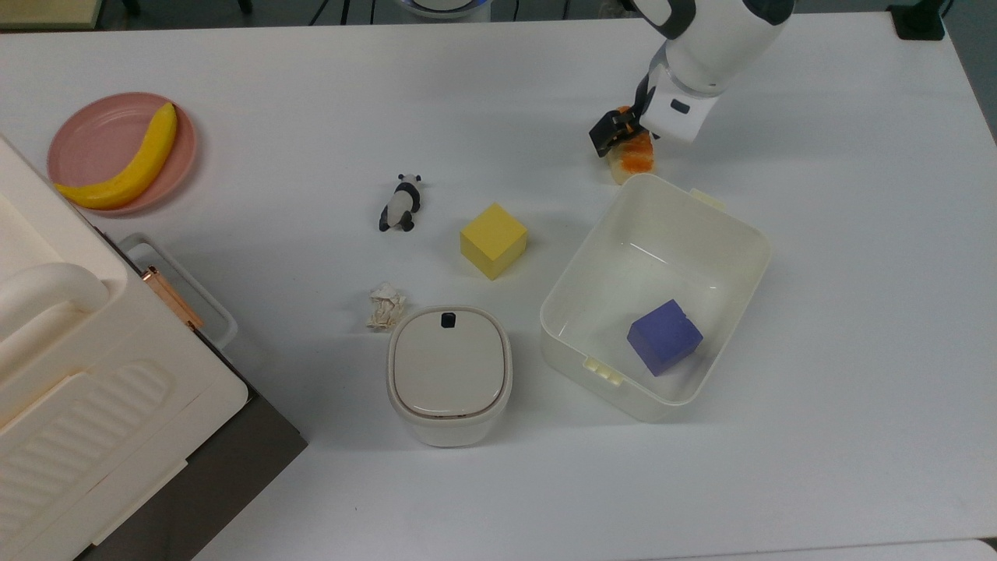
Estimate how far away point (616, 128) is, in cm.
86.8
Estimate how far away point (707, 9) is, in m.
0.680
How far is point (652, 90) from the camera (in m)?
0.781
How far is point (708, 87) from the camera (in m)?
0.758
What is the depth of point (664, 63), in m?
0.771
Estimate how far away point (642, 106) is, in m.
0.852
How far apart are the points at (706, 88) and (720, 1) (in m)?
0.112
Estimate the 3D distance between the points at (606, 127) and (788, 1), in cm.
27.5
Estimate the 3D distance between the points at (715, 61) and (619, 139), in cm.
21.6
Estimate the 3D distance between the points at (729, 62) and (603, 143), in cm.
22.5
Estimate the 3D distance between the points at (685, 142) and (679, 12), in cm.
14.5
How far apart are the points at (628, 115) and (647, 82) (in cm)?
5.8
